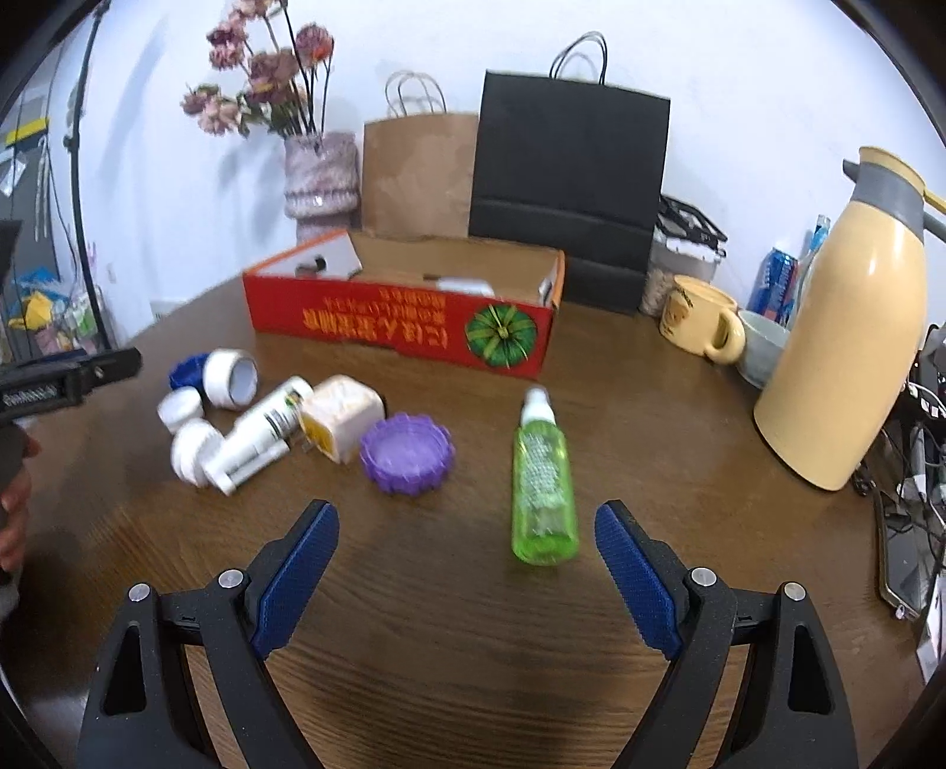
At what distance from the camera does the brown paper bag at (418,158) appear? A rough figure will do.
Approximately 0.46 m.

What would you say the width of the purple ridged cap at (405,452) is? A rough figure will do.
Approximately 0.05 m.

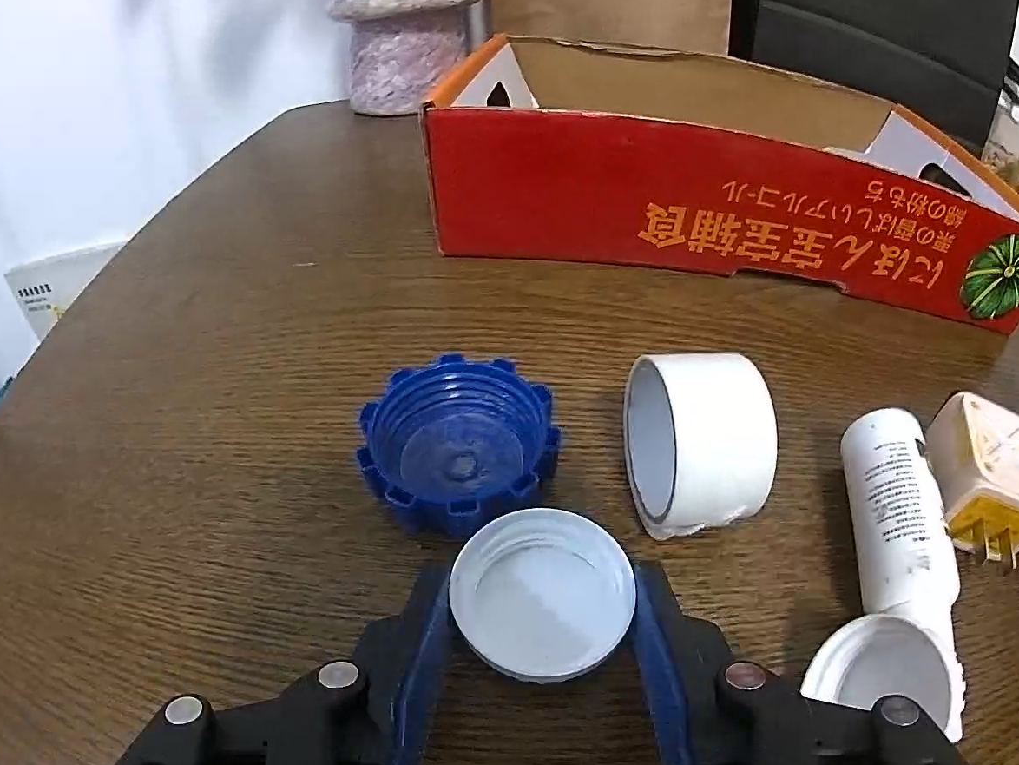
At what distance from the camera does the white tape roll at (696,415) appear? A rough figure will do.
Approximately 0.11 m.

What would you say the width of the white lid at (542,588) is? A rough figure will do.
Approximately 0.04 m.

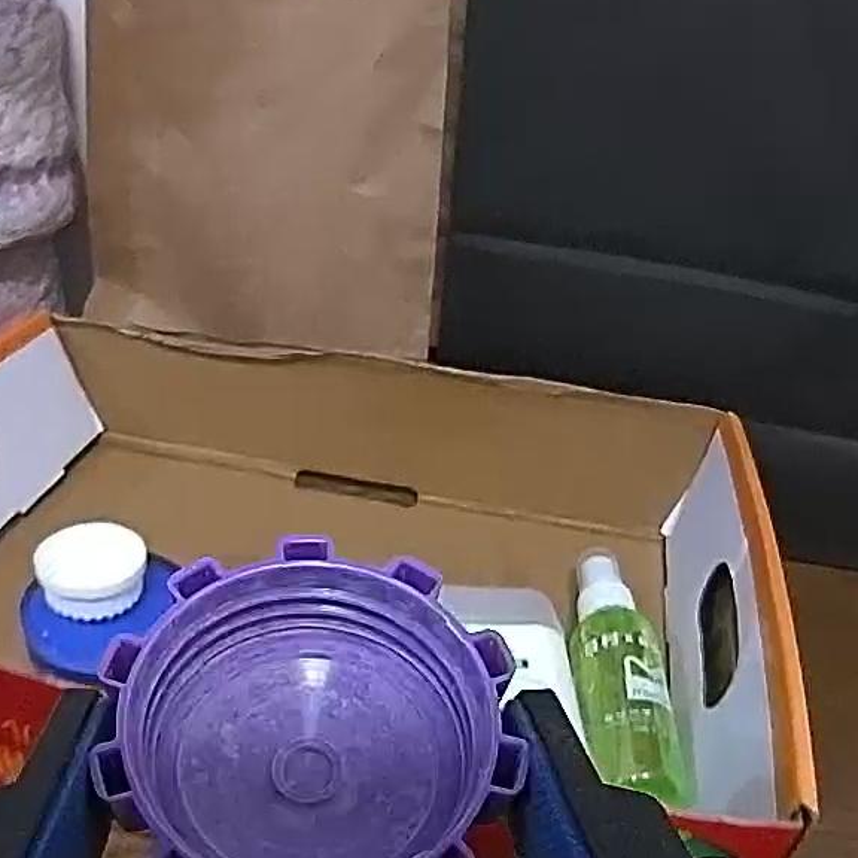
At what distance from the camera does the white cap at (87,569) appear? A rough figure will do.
Approximately 0.31 m.

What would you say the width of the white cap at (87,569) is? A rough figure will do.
Approximately 0.04 m.

